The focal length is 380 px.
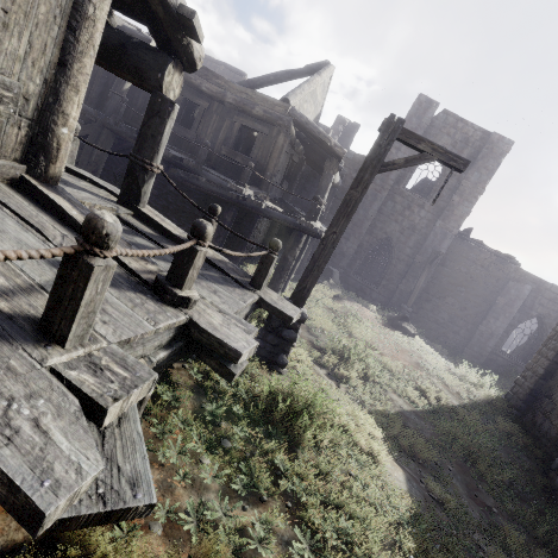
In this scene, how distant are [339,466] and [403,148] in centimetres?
2167

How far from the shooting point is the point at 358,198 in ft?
21.4

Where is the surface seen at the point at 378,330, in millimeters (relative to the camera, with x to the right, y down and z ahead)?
(4031, 2074, 15658)

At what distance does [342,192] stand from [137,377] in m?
22.8

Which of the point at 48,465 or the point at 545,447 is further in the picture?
the point at 545,447

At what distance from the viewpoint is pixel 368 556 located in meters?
3.79

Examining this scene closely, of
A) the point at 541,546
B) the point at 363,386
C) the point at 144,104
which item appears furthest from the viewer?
the point at 144,104

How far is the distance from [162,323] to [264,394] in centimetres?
256

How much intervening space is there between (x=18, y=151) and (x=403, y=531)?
590cm

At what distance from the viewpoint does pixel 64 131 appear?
385 cm

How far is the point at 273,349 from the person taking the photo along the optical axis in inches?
267

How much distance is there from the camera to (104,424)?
5.98ft

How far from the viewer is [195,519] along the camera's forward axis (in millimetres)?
3173

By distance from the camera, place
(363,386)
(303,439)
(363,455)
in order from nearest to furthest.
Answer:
(303,439) → (363,455) → (363,386)

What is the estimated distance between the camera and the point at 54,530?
1677 millimetres

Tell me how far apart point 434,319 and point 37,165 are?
23801mm

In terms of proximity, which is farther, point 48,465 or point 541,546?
point 541,546

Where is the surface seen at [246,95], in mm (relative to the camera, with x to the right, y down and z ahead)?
(-1139, -6381, 13221)

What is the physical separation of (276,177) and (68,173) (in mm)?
9527

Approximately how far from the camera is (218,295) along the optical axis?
477 cm

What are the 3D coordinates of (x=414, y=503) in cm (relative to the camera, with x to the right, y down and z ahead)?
(179, 298, 513)

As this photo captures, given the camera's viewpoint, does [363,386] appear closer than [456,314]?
Yes

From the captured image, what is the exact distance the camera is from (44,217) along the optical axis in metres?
3.48
